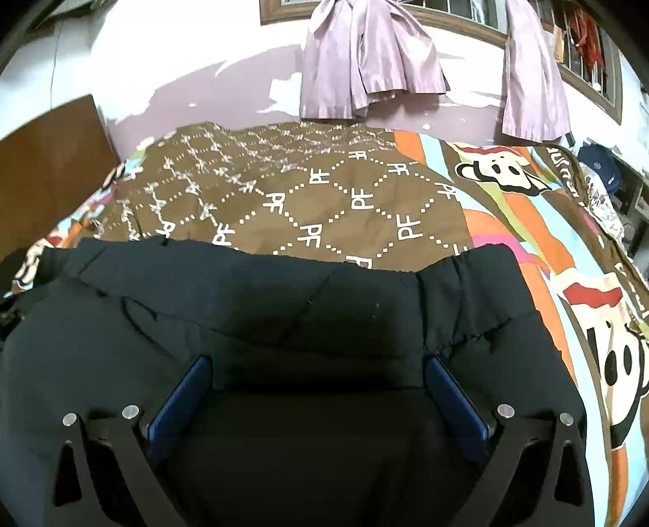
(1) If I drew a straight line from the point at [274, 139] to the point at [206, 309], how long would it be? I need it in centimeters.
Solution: around 66.2cm
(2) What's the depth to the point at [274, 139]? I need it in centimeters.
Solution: around 67.1cm
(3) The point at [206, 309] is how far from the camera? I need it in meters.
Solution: around 0.141m
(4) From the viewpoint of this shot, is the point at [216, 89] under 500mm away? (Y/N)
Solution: N
